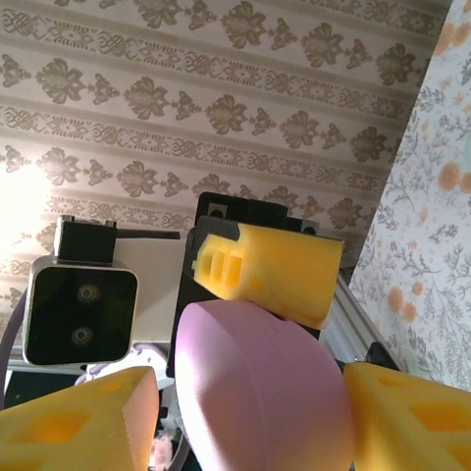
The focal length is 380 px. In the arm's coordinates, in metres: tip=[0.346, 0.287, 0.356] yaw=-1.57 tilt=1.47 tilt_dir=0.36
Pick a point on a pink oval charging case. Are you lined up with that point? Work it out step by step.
Pink oval charging case: pixel (263, 394)
Going straight down, the gripper lands at: (250, 381)
Error right in the picture ~ 0.014 m
Error up in the picture ~ -0.009 m
Picture right, in the arm's axes = (cos(yaw), sin(yaw)) = (cos(-1.57), sin(-1.57)) = (0.001, -1.000)
Picture up, in the arm's axes = (-sin(yaw), cos(yaw)) = (1.000, 0.001)
Move = error right * picture right + error up * picture up = 0.014 * (0.001, -1.000) + (-0.009) * (1.000, 0.001) = (-0.009, -0.014) m
New position = tip + move = (0.346, 0.287) + (-0.009, -0.014) = (0.337, 0.273) m
Distance to move = sqrt((-0.009)**2 + (-0.014)**2) = 0.017 m
Lined up (within 0.02 m)? 0.017 < 0.02, so yes
